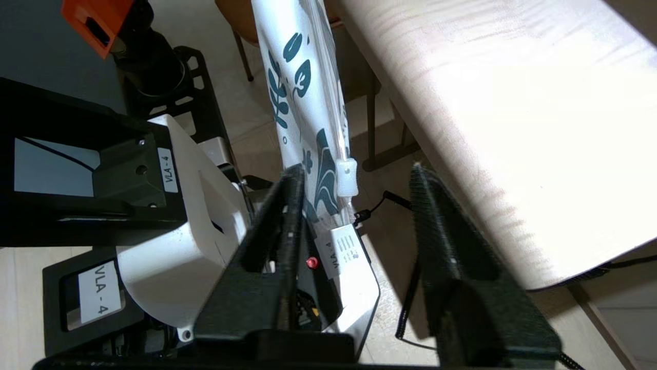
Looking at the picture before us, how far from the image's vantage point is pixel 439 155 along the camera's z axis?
0.325 meters

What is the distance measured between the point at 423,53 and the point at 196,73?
0.442 m

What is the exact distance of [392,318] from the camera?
0.942 metres

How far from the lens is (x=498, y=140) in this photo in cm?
28.9

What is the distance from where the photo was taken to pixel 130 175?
0.242 meters

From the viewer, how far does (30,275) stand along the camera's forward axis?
1.151 metres

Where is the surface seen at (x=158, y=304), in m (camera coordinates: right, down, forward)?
(-0.162, 0.113, 0.309)

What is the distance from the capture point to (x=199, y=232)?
0.260 metres

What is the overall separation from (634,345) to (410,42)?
0.921m

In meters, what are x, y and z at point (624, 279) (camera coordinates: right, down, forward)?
(0.633, 0.205, 0.701)

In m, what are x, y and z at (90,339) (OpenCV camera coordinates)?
(-0.302, 0.195, 0.410)

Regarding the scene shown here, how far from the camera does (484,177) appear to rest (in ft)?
0.940

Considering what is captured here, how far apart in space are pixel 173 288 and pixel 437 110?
0.289 m

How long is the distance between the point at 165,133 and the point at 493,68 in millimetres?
303

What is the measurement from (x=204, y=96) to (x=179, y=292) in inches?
15.31

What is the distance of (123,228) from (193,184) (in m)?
0.080

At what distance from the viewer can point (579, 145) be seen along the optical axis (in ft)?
0.907

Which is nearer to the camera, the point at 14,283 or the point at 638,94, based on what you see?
the point at 638,94

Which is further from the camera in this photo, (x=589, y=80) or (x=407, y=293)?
(x=407, y=293)

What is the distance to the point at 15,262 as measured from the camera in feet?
3.875

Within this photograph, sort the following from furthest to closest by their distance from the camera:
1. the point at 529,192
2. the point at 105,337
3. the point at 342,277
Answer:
1. the point at 342,277
2. the point at 105,337
3. the point at 529,192

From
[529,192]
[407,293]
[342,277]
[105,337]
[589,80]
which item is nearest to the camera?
[529,192]
